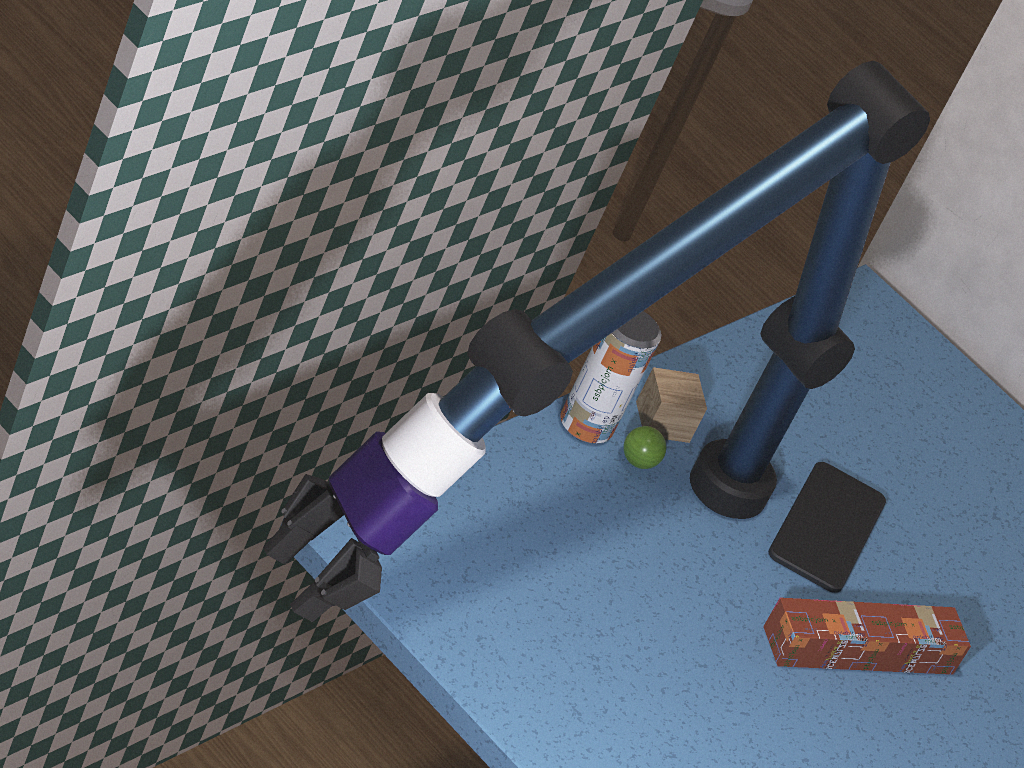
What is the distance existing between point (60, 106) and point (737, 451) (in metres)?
1.92

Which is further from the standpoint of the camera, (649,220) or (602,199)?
(649,220)

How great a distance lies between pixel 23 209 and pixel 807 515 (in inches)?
68.48

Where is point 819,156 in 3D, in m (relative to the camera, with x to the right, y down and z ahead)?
(0.250, -0.185, 2.684)

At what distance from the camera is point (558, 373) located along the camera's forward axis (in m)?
2.61

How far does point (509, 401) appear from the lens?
2603 mm

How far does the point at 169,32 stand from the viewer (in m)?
2.82

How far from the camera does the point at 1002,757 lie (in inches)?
116.11

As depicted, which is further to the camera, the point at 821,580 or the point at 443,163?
the point at 443,163

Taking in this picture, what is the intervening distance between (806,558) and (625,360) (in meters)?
0.25

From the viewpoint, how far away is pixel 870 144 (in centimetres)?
270.2

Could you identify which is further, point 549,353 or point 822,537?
point 822,537

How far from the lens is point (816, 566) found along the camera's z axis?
3037mm

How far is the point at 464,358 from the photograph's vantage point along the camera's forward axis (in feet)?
12.09

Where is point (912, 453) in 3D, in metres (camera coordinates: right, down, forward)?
(0.390, 0.068, 3.216)

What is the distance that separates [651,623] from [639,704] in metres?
0.10

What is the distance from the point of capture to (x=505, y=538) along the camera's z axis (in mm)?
2938

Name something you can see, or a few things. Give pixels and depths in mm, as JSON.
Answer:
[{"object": "ball", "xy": [644, 447], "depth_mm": 3038}, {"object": "phone", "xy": [827, 527], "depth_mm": 3082}]
